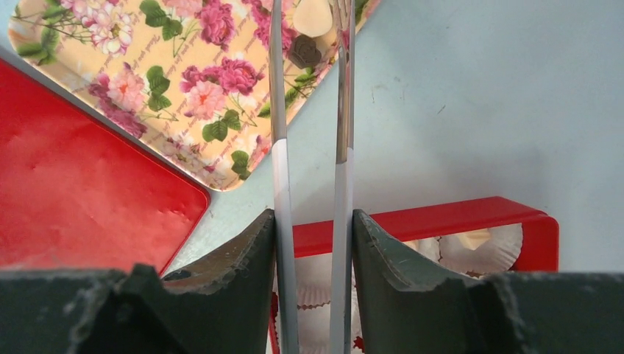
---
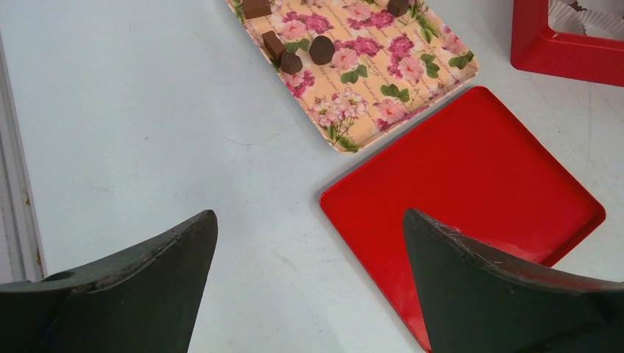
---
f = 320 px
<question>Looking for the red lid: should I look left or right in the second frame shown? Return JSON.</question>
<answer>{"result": "right"}</answer>
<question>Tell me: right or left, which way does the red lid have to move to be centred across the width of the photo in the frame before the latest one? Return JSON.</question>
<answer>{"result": "right"}</answer>
